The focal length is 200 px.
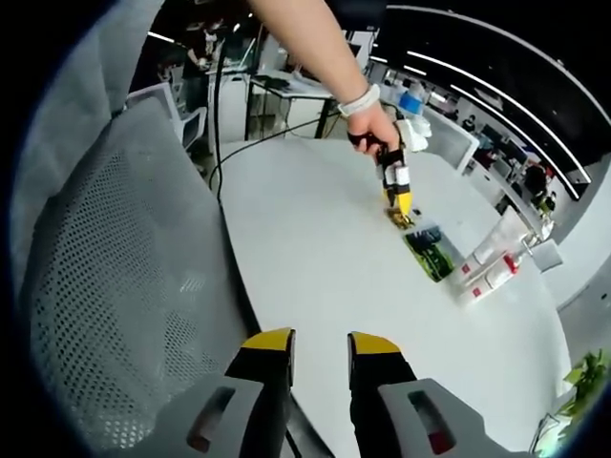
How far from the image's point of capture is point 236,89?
122.5 centimetres

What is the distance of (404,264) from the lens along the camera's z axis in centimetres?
32.6

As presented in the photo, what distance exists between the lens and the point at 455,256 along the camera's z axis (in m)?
0.378

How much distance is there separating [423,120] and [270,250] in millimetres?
349

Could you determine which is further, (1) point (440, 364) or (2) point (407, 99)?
(2) point (407, 99)

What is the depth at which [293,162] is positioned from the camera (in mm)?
453

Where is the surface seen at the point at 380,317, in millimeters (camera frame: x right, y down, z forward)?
(85, 107, 253)

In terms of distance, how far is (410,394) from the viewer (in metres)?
0.048

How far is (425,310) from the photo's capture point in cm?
27.4

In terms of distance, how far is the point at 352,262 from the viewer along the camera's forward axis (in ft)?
0.994

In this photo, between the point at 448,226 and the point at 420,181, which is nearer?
the point at 448,226

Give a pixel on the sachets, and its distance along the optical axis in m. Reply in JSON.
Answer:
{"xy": [429, 250], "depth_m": 0.361}

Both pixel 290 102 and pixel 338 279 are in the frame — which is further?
pixel 290 102

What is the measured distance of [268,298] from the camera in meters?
0.236

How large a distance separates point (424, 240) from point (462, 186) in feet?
2.074

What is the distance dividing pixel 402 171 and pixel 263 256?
0.890ft

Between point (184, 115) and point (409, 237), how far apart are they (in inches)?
62.22

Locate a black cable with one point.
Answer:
(261,140)

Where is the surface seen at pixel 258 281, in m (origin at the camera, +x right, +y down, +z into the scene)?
(-0.077, 0.054, 0.247)
